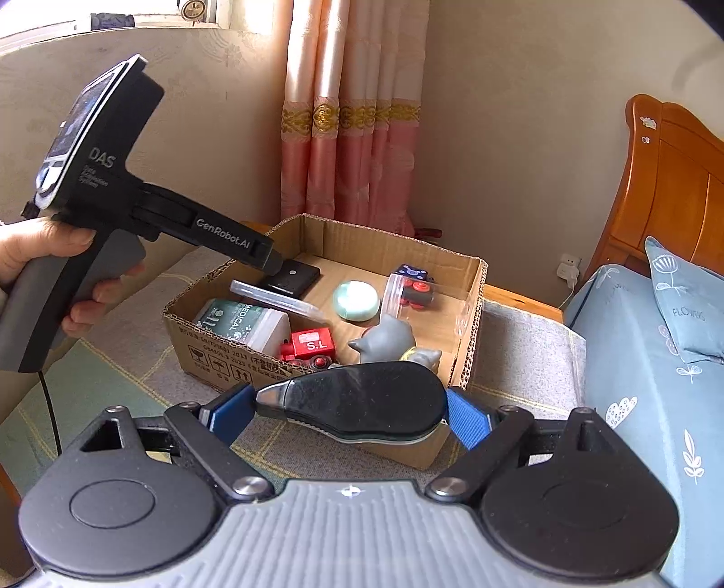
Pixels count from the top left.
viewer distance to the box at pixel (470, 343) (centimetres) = 26.3
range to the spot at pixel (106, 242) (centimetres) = 14.8
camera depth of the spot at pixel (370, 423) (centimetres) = 12.2
